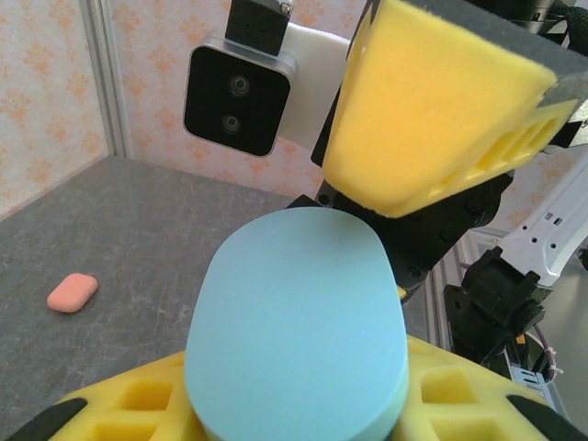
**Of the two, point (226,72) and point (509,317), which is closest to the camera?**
point (226,72)

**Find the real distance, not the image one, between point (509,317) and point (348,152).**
~45.5 cm

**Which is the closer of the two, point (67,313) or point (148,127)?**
point (67,313)

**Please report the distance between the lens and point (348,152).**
~6.1 cm

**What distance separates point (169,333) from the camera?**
~46.4 cm

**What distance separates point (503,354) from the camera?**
~49.2 cm

